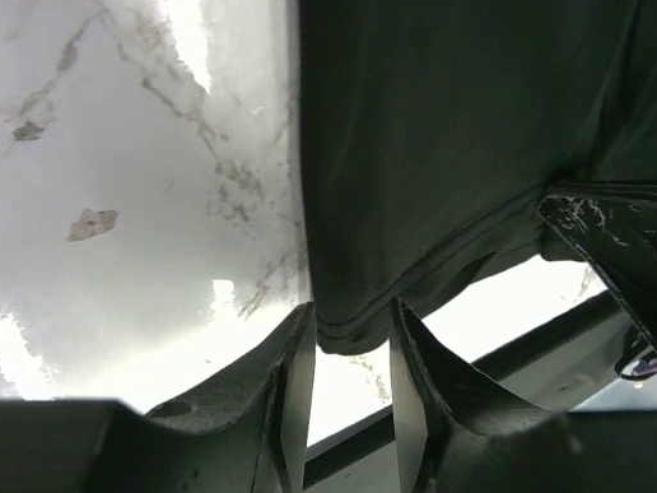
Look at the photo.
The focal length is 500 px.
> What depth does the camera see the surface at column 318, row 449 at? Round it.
The surface at column 318, row 449 sits 9 inches from the camera.
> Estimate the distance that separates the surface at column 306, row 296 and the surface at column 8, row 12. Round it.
Measured in 3D, the distance from the surface at column 306, row 296 to the surface at column 8, row 12 is 4 inches.
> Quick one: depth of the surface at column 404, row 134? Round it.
From the viewpoint of this photo, the surface at column 404, row 134 is 6 inches away.
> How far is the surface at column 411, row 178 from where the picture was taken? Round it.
The surface at column 411, row 178 has a depth from the camera of 6 inches.
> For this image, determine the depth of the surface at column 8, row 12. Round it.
In this image, the depth of the surface at column 8, row 12 is roughly 3 inches.
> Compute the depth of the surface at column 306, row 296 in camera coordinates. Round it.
Seen from the camera, the surface at column 306, row 296 lies at a depth of 6 inches.
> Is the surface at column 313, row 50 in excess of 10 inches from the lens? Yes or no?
No.
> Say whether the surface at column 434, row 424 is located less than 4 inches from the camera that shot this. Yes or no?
Yes.
